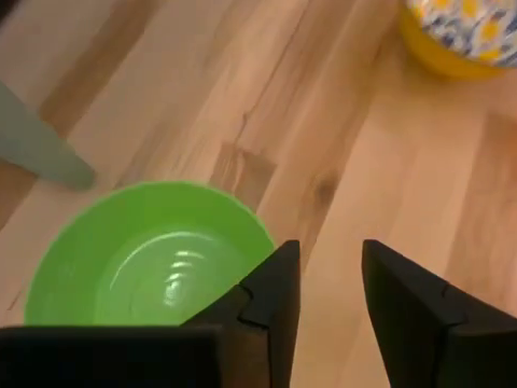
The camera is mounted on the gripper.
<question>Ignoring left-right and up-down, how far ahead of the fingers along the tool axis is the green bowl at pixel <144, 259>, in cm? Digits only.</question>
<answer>7.7</answer>
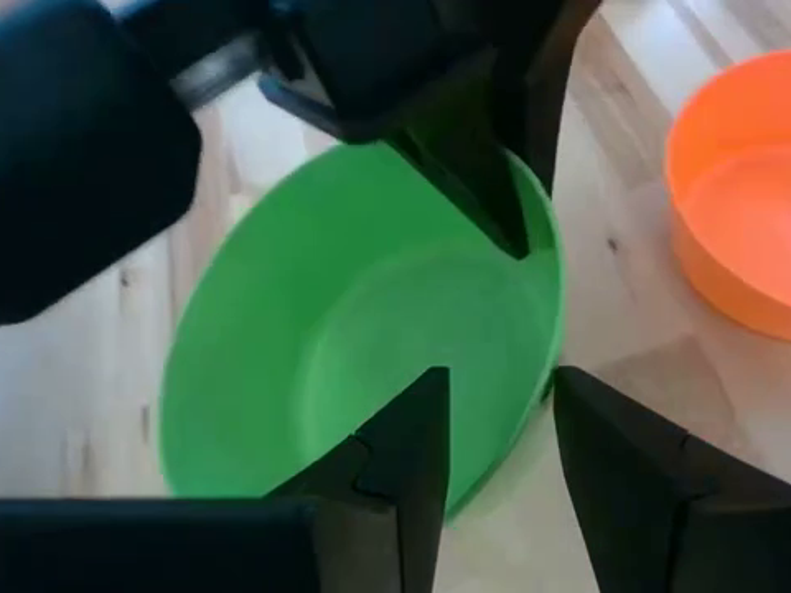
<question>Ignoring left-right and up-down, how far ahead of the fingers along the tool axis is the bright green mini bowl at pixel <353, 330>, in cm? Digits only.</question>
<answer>7.0</answer>
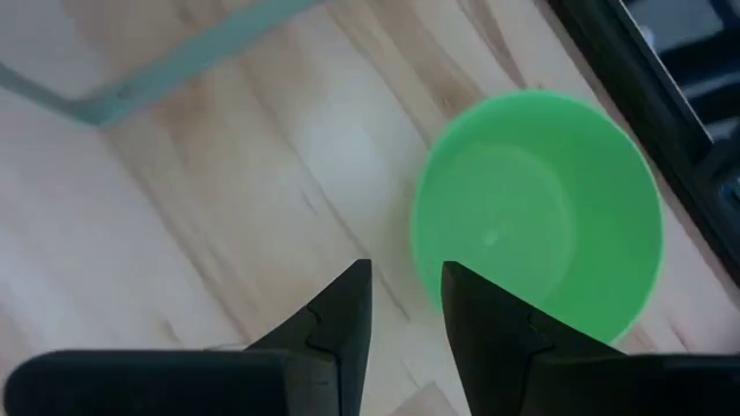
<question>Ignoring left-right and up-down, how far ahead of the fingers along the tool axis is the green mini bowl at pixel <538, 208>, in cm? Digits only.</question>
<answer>10.2</answer>
